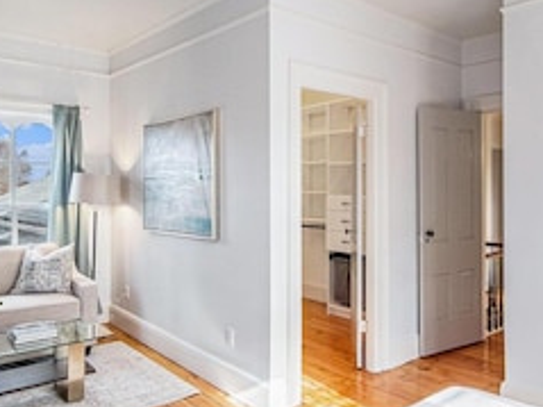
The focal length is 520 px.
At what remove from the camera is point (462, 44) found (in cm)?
428

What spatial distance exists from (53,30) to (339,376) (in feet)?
12.0

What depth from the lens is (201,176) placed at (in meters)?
3.73

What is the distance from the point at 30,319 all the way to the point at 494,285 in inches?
159

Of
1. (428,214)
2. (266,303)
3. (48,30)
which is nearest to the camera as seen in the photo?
(266,303)

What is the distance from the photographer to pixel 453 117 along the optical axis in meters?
4.11

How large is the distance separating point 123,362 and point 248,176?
1.85 m

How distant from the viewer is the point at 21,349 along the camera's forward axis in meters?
3.16

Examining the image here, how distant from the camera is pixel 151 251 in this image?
4512 millimetres

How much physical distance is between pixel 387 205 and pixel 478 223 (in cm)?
113

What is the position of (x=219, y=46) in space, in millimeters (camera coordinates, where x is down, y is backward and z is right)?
(-1061, -3577, -314)

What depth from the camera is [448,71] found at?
4.20m

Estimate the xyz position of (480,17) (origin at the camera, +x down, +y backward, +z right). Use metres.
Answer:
(-1.39, -3.71, 1.59)

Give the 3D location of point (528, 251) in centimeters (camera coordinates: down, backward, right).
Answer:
(27, -282, 150)

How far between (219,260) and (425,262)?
1.59 meters

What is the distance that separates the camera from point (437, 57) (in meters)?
4.09

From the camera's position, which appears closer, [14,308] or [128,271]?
[14,308]

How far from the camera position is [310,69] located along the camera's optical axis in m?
3.27

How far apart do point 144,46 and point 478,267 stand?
11.3 ft

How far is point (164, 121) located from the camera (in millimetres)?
4249

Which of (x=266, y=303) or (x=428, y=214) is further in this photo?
(x=428, y=214)

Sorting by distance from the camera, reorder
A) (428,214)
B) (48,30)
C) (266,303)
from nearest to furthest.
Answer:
(266,303) < (428,214) < (48,30)

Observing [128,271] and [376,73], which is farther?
[128,271]
